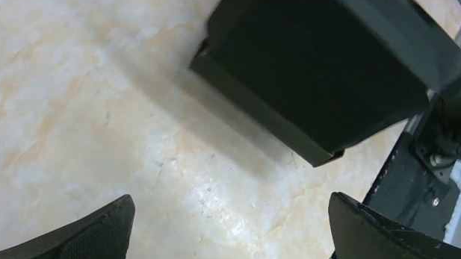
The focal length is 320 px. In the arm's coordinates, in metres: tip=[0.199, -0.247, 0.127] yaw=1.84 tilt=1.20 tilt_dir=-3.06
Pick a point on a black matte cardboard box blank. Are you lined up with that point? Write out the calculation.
Black matte cardboard box blank: pixel (326, 54)
Spot straight below the gripper: (169, 221)
Offset right in the picture ≈ 0.059 m
Offset up in the picture ≈ 0.092 m
Picture right, in the arm's axes = (cos(yaw), sin(yaw)) = (cos(1.84), sin(1.84)) = (-0.266, 0.964)
Picture up, in the arm's axes = (-sin(yaw), cos(yaw)) = (-0.964, -0.266)
Move = offset right × picture right + offset up × picture up = 0.059 × (-0.266, 0.964) + 0.092 × (-0.964, -0.266) = (-0.104, 0.032) m
New position = tip + move = (0.199, -0.247) + (-0.104, 0.032) = (0.095, -0.215) m
Distance to move = √((-0.104)² + 0.032²) = 0.109 m
Lined up (within 0.02 m)? 0.109 ≥ 0.02, so no
